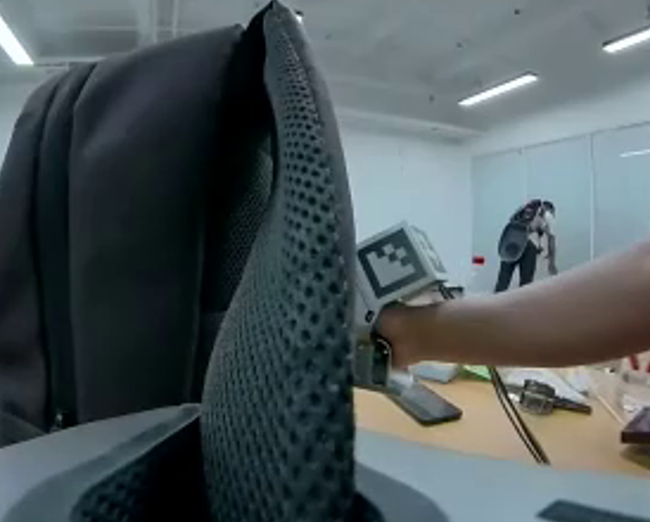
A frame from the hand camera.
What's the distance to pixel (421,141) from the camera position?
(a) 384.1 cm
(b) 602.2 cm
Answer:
b
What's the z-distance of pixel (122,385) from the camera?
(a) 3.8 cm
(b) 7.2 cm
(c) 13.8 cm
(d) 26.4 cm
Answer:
c
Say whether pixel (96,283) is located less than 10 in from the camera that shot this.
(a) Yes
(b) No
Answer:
a
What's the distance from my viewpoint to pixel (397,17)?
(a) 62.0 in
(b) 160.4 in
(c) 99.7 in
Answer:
b
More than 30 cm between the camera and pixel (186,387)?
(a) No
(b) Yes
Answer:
a
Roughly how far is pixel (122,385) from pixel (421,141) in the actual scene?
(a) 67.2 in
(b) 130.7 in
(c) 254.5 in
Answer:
c
